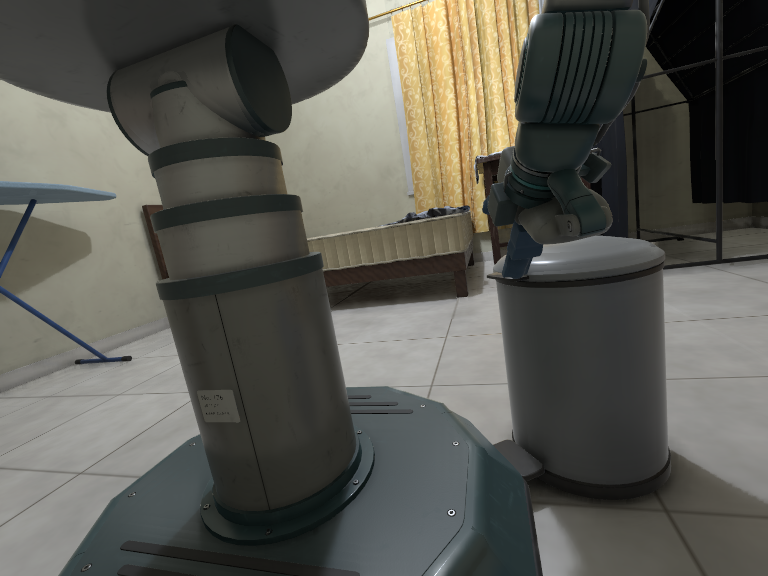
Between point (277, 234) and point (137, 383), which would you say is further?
point (137, 383)

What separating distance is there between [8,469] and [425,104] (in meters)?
3.12

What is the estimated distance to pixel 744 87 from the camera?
1.93 meters

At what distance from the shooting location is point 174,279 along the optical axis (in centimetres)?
32.9

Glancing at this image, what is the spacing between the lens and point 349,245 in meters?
2.06

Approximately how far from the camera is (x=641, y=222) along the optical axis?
9.028 ft

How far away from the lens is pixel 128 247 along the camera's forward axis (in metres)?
2.31

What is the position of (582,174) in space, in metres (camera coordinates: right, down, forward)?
(0.209, -0.119, 0.377)

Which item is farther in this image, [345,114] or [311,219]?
[311,219]

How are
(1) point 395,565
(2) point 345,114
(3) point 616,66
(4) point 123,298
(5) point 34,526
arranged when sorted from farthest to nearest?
(2) point 345,114 > (4) point 123,298 > (5) point 34,526 > (1) point 395,565 > (3) point 616,66

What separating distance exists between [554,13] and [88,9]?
1.090 feet

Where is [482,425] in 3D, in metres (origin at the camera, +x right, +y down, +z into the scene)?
(0.216, 0.302, 0.786)

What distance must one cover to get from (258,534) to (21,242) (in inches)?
89.78

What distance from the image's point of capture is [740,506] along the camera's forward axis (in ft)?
1.64

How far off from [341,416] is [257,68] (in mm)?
346

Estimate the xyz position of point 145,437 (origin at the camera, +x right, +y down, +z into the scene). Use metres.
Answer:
(-0.660, 0.414, 0.991)

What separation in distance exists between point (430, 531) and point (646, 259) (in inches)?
17.32

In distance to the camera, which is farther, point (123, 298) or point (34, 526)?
point (123, 298)

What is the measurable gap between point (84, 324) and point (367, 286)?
1.78 metres

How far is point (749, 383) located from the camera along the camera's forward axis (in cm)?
77.4

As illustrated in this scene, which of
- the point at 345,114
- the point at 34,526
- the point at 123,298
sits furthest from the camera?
the point at 345,114

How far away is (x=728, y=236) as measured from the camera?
2397 mm

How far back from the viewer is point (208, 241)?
307mm
